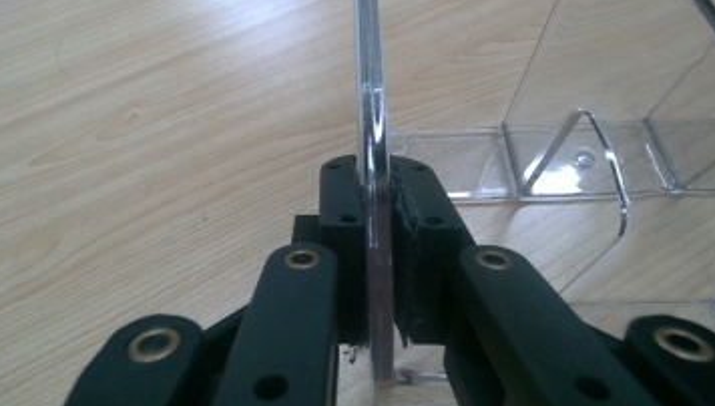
How distant is the spot at pixel (402, 61) from the spot at pixel (386, 37) in mm? Format: JSON -> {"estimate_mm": 25}
is the spot at pixel (49, 83) behind the spot at pixel (444, 208) depth-wise
Format: JSON -> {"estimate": true}
Can you tell how far the spot at pixel (217, 306) is from the camera in mm? Format: JSON -> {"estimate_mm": 203}
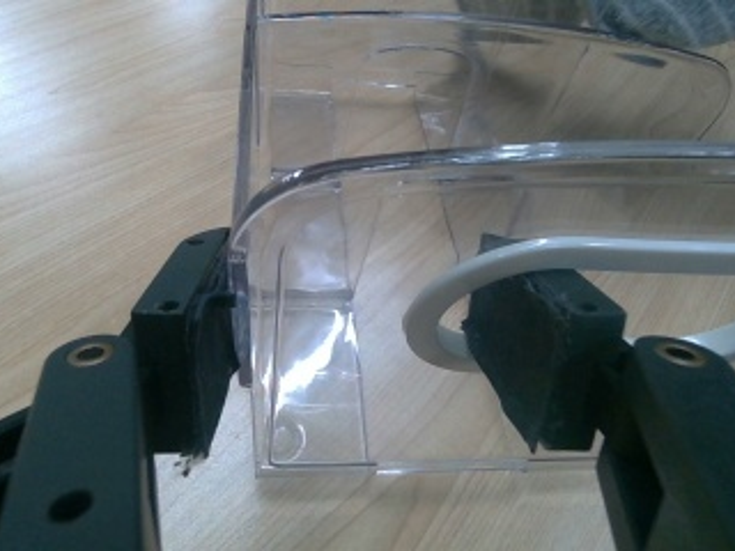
How distant is the spot at pixel (19, 297) from the spot at pixel (621, 444) in mm? Format: JSON -> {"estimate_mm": 222}
is the spot at pixel (504, 524) behind the spot at pixel (621, 444) depth-wise
Format: JSON -> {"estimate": true}
Can you tell how far the spot at pixel (219, 441) is from the camera in mm? Format: JSON -> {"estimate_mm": 180}
